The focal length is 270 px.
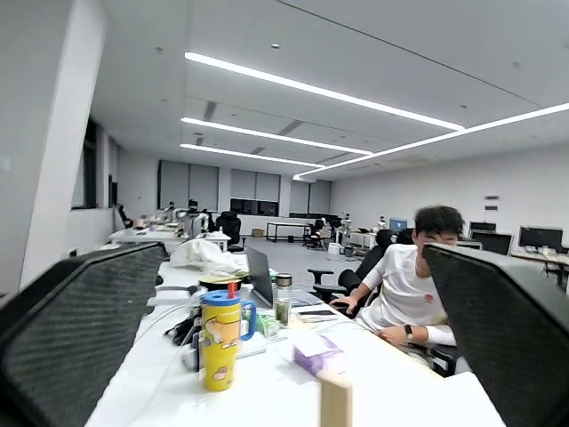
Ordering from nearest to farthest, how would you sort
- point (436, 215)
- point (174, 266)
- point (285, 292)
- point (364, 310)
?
point (285, 292) → point (436, 215) → point (364, 310) → point (174, 266)

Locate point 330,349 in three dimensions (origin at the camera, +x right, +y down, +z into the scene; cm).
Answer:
(10.2, 29.8, 69.2)

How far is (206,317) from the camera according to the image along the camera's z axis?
0.584 m

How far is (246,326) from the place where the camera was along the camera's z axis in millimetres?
698

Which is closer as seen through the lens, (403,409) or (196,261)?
(403,409)

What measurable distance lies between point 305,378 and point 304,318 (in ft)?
1.119

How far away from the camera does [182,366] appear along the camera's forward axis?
0.684 m

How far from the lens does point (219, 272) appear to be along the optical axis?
1.534 m

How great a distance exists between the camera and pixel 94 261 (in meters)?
0.063

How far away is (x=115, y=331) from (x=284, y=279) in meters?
0.873

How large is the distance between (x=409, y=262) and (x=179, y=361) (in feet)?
3.452

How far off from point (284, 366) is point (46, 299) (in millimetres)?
748

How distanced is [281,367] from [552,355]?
2.434ft

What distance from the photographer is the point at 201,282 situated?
131.4 centimetres

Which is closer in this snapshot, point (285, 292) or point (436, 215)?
point (285, 292)

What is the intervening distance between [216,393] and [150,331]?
390 millimetres

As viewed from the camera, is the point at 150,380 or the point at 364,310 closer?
the point at 150,380

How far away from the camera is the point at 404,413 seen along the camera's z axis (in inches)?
22.20

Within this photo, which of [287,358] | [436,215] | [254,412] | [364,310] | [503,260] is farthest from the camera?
[364,310]

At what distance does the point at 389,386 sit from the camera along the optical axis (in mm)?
654

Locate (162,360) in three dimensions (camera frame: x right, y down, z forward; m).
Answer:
(-0.336, 0.333, 0.707)

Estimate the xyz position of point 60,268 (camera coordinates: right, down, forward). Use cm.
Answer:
(-5.2, 0.8, 6.0)

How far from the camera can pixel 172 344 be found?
788mm
